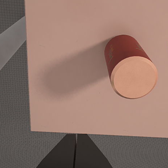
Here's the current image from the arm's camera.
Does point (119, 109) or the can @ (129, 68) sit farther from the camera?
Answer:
Point (119, 109).
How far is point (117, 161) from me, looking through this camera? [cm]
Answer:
174.3 cm.
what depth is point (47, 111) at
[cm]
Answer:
48.1 cm.
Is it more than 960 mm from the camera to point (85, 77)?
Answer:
Nope.
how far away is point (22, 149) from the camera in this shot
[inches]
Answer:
66.6 in.
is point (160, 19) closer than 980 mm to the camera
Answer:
Yep.
